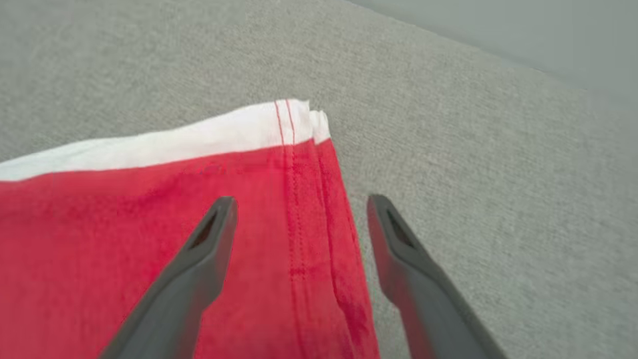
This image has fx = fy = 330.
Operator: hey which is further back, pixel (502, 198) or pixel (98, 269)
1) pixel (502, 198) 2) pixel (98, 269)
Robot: 1
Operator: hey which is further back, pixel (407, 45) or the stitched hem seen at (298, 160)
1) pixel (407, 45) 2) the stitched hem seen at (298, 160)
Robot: 1
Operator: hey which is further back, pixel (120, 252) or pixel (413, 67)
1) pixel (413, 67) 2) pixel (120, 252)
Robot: 1
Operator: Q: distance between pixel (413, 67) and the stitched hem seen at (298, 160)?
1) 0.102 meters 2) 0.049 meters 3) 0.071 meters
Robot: 1
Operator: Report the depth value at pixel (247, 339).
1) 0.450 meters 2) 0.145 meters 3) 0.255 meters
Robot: 2
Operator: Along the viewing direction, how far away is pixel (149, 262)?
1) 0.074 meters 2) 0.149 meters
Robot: 2
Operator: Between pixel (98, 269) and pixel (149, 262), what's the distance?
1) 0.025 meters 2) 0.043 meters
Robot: 1
